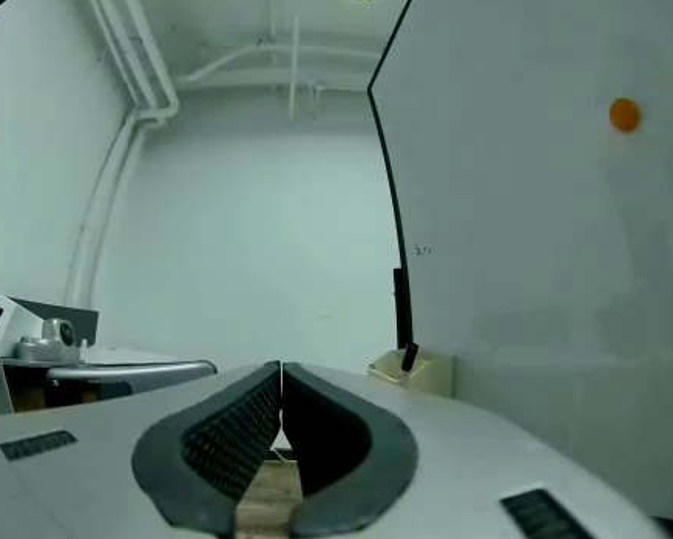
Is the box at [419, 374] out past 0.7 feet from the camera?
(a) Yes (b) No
(a)
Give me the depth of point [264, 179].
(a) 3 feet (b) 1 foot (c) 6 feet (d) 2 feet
(c)
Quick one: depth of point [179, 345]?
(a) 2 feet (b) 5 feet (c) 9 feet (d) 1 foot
(b)
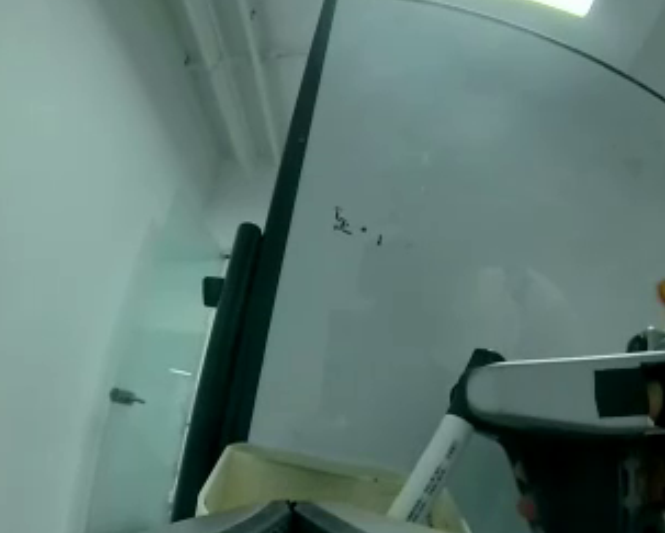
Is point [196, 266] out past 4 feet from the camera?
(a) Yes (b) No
(a)
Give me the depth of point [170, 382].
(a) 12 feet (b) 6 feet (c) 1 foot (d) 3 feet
(b)
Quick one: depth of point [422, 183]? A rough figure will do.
1 foot
